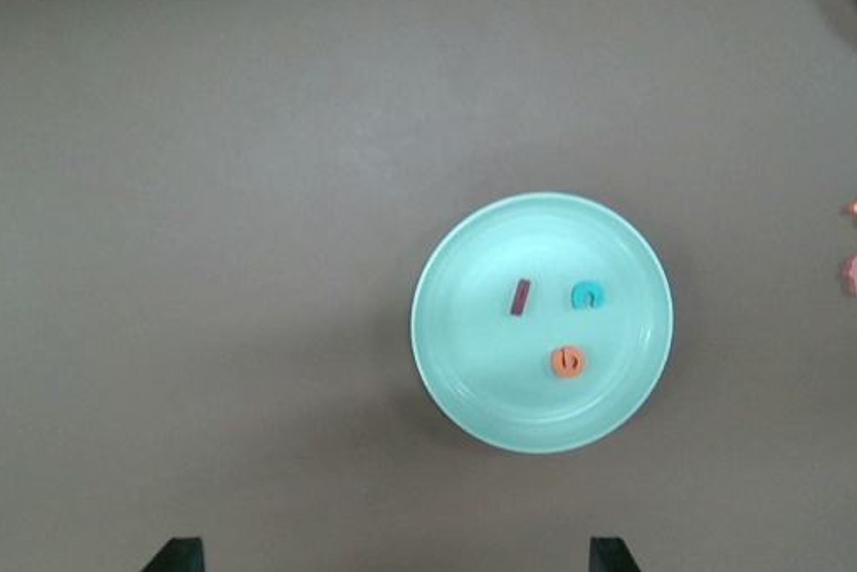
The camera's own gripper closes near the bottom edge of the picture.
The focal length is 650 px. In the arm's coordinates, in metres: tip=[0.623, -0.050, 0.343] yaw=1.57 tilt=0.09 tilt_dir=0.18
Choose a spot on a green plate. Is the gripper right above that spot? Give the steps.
Green plate: pixel (486, 364)
Spot straight below the gripper: (419, 314)
Gap right in the image ≈ 0.051 m
Gap up in the image ≈ -0.043 m
Image right, in the arm's axes = (cos(yaw), sin(yaw)) = (cos(1.57), sin(1.57)) = (0.001, 1.000)
Image up, in the arm's axes = (-sin(yaw), cos(yaw)) = (-1.000, 0.001)
Move = gap right × image right + gap up × image up = 0.051 × (0.001, 1.000) + (-0.043) × (-1.000, 0.001) = (0.043, 0.051) m
Goal = tip + move = (0.623, -0.050) + (0.043, 0.051) = (0.666, 0.001) m
Distance to move = √(0.043² + 0.051²) = 0.067 m
Lined up (within 0.02 m)? 0.067 ≥ 0.02, so no
